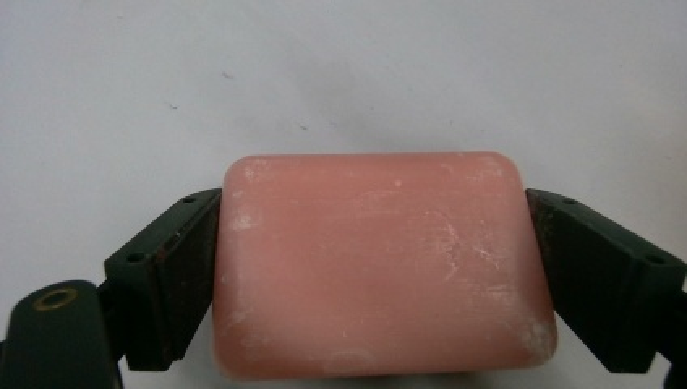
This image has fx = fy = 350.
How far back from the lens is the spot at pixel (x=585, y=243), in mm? 73 mm
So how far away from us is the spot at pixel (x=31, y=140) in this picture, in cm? 11.9 cm
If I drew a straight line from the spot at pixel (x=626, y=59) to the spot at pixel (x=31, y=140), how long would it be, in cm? 22.5 cm
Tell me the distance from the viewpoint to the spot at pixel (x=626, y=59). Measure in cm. 14.2 cm
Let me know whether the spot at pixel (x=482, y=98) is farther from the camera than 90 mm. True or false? True
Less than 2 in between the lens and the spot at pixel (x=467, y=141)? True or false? False
